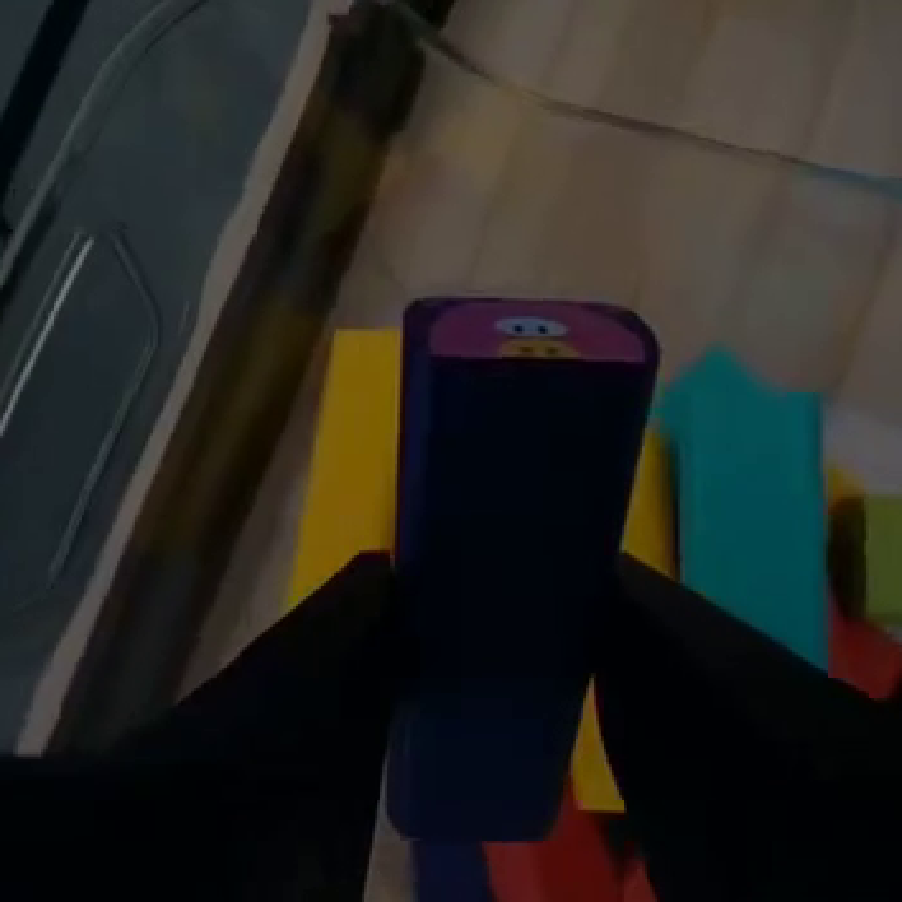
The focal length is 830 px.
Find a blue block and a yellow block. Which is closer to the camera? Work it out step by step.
Blue block: at (740, 426), depth ≈ 14.9 cm
Yellow block: at (350, 510), depth ≈ 19.1 cm
Compare the depths: 14.9 < 19.1
Closer to the camera: blue block
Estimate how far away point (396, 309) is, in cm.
21.7
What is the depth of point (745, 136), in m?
0.202
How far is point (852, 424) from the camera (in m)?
0.185
